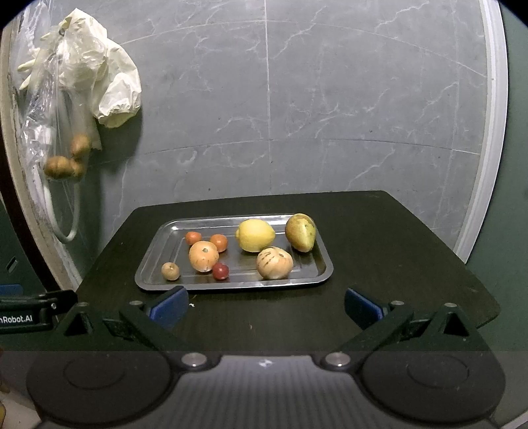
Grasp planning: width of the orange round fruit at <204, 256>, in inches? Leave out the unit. 1.8
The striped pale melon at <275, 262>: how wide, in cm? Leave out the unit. 4.9
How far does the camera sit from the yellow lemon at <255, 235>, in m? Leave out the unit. 0.366
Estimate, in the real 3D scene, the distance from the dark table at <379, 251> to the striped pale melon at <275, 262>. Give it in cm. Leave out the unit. 19.3
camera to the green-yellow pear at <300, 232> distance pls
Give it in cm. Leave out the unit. 36.8
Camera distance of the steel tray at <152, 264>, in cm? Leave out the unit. 36.1
